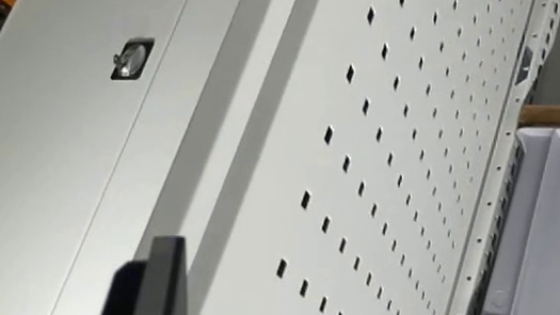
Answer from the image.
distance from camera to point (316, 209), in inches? roughly 15 in
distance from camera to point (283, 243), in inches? roughly 14 in
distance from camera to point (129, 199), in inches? roughly 49 in
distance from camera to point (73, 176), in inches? roughly 54 in
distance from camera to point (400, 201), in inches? roughly 21 in
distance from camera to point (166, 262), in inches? roughly 6 in
